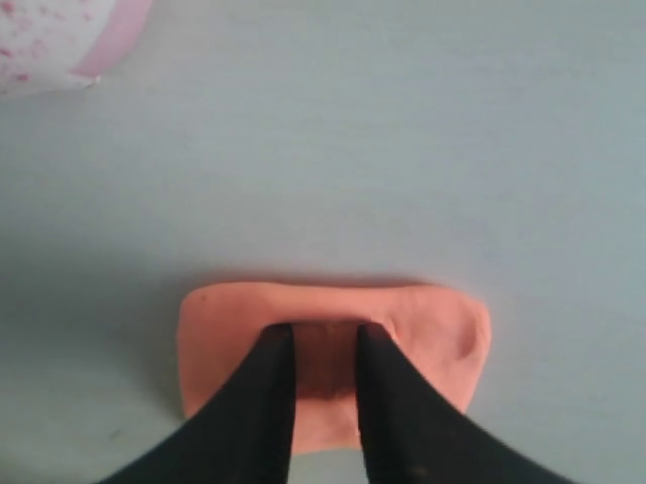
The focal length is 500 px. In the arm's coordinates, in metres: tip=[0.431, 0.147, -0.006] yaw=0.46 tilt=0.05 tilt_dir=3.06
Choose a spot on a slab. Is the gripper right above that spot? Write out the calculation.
Slab: pixel (429, 325)
Spot straight below the gripper: (327, 359)
Error right in the picture ≈ 0.025 m
Error up in the picture ≈ 0.009 m
Picture right, in the arm's axes = (cos(yaw), sin(yaw)) = (cos(0.46), sin(0.46)) = (0.896, 0.444)
Picture up, in the arm's axes = (-sin(yaw), cos(yaw)) = (-0.444, 0.896)
Move = error right × picture right + error up × picture up = 0.025 × (0.896, 0.444) + 0.009 × (-0.444, 0.896) = (0.018, 0.019) m
Target = tip + move = (0.431, 0.147) + (0.018, 0.019) = (0.449, 0.166) m
Length of the move = √(0.018² + 0.019²) = 0.026 m
Lined up (within 0.02 m)? 0.026 ≥ 0.02, so no
